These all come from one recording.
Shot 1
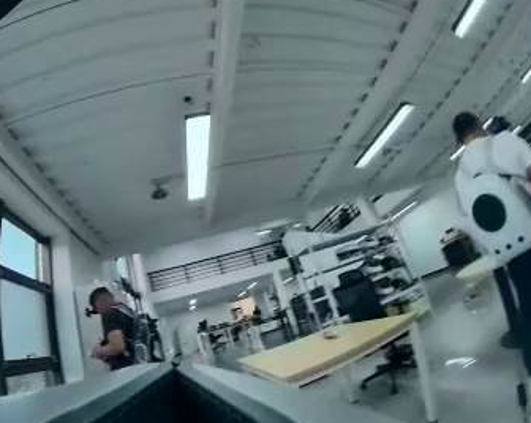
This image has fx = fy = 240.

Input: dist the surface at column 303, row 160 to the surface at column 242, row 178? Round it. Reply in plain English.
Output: It comes to 3 feet.
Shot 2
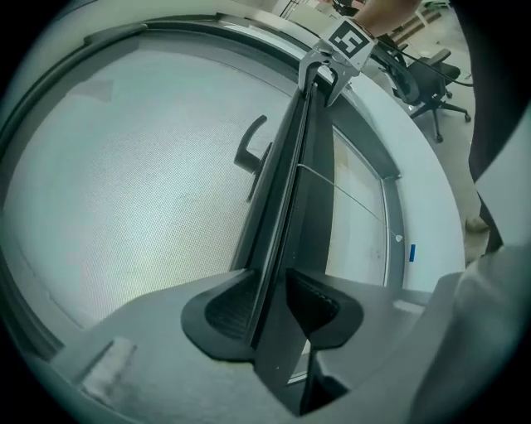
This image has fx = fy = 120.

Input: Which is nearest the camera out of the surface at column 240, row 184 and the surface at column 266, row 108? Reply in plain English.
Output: Going with the surface at column 240, row 184.
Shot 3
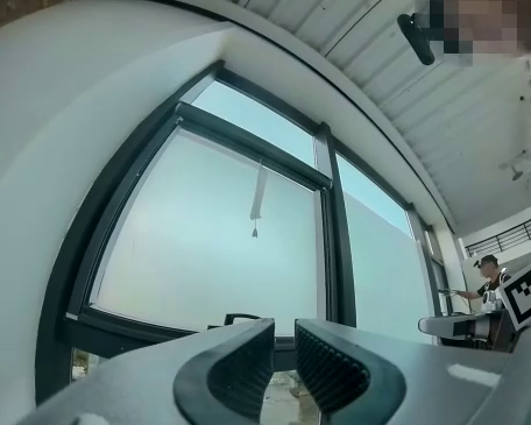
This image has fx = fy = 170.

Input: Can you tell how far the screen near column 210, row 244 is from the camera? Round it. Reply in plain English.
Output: Depth: 2 feet.
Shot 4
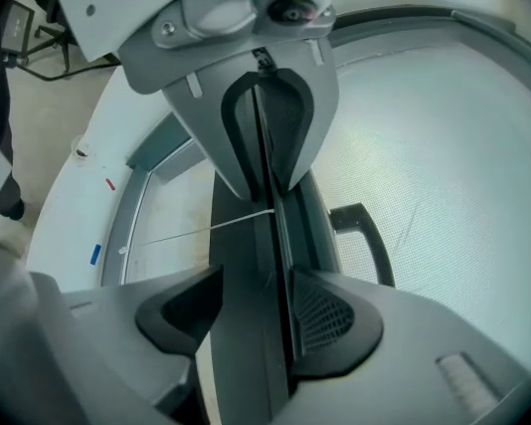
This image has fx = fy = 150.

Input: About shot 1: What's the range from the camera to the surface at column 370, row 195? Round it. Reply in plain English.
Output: Around 16 feet.
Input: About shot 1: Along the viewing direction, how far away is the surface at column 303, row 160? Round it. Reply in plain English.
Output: Maybe 12 feet.
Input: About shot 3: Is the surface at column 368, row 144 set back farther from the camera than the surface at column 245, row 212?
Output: Yes
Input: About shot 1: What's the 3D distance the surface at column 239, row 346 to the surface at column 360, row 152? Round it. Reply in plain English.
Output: ~13 feet
